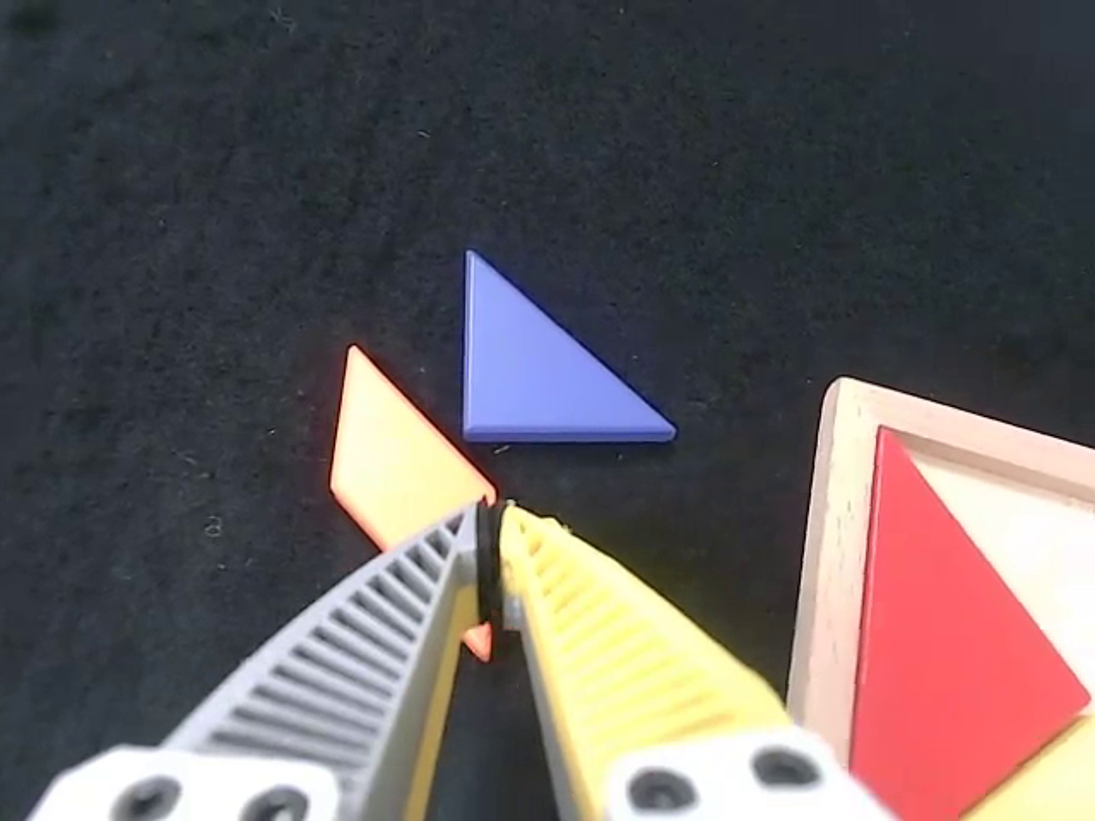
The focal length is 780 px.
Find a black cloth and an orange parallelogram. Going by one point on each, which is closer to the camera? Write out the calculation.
Black cloth: pixel (173, 171), depth: about 21.0 cm
Orange parallelogram: pixel (390, 448), depth: about 17.5 cm
Comparison: 17.5 < 21.0
Closer to the camera: orange parallelogram
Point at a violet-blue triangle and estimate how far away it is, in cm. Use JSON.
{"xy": [539, 366], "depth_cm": 18.7}
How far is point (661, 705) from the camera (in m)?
0.087
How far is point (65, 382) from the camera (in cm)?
18.5
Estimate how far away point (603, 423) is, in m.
0.182
